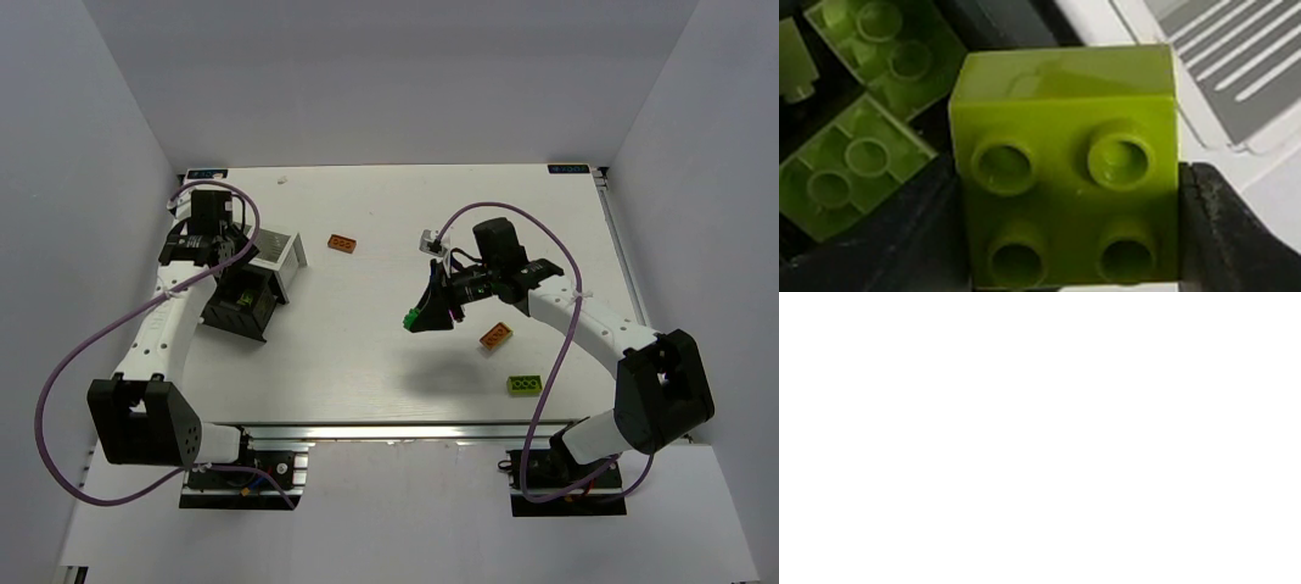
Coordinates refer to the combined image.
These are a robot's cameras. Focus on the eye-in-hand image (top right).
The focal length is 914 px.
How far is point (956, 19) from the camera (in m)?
0.190
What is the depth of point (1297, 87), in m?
0.222
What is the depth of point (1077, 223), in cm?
13.9
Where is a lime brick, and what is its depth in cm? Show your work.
Pixel: (1063, 165)
Opposite edges: (1060, 50), (1071, 287)
Span in pixels = sqrt((1071 - 1060)**2 + (287 - 50)**2) = 237 px
Actual span ~ 3.7 cm
Distance = focal length * actual span / span in pixels = 914 * 3.7 / 237 = 14.3 cm
